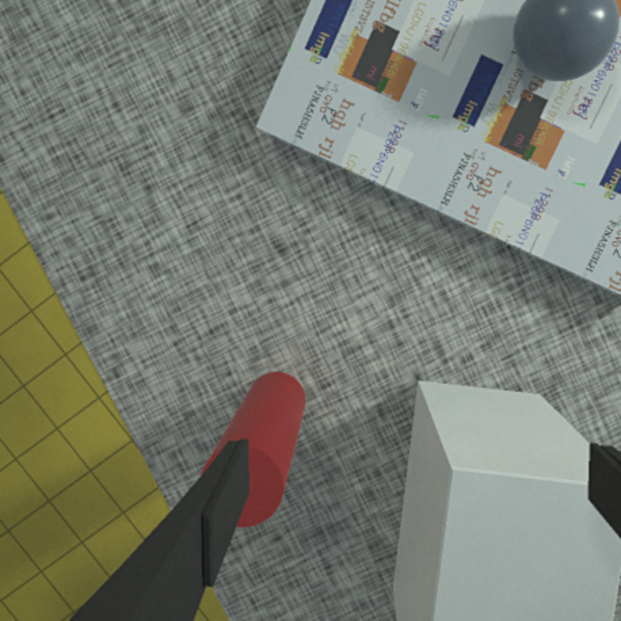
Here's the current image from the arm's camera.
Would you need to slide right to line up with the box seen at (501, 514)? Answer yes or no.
Yes.
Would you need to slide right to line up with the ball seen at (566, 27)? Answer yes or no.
Yes.
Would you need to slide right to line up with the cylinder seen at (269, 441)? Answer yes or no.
No.
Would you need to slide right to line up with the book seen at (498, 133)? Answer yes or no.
Yes.
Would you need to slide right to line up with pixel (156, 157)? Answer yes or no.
No.
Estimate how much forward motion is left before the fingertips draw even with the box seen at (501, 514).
Estimated 1.9 inches.
